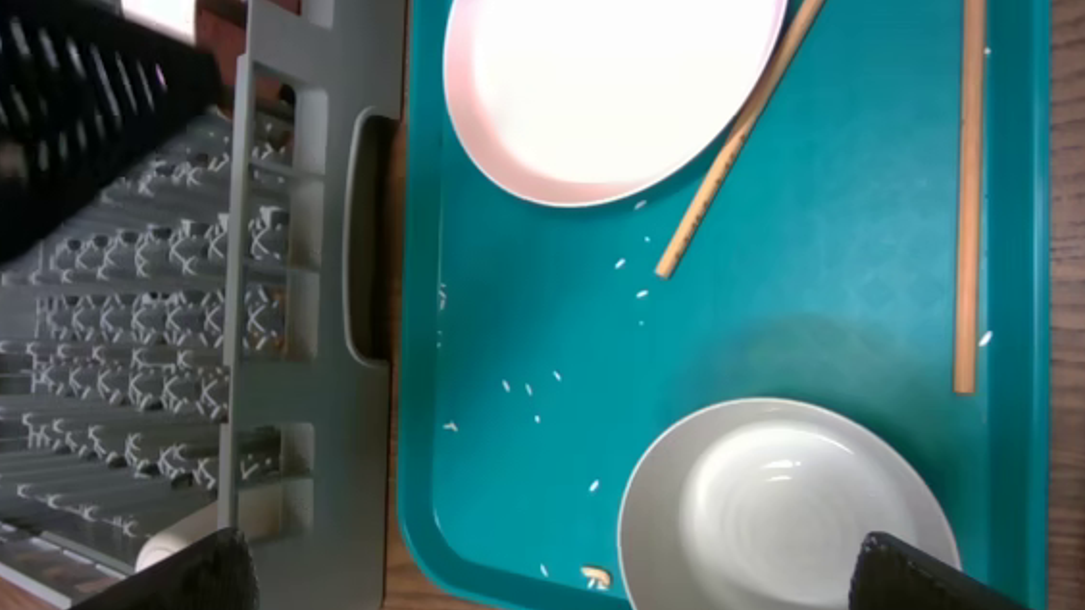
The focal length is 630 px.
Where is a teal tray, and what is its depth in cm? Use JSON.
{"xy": [801, 310], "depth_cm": 26.7}
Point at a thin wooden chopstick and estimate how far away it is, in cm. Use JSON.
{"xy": [755, 106], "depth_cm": 27.7}
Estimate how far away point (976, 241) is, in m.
0.234
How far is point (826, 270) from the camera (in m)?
0.262
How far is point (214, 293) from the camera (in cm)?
47.3
